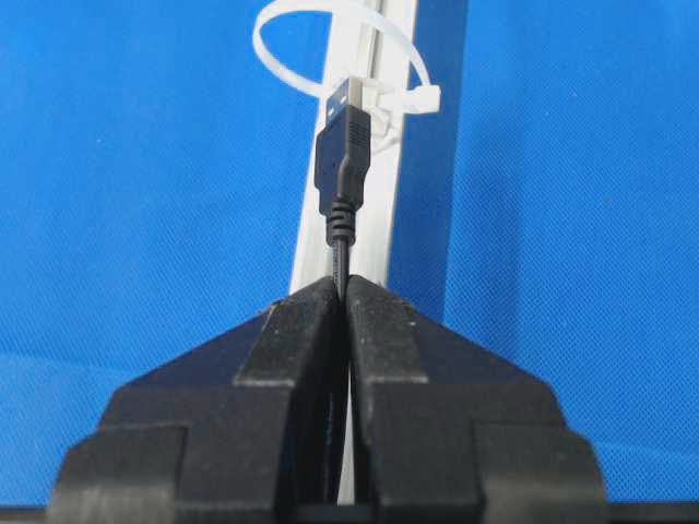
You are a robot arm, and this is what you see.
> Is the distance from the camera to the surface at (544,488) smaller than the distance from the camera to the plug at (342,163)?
yes
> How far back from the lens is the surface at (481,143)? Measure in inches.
10.5
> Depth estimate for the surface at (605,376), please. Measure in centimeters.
23.9
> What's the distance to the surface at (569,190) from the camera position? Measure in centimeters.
26.3
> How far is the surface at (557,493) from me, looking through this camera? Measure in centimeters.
6.6
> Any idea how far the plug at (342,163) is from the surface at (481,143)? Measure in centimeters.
13.2
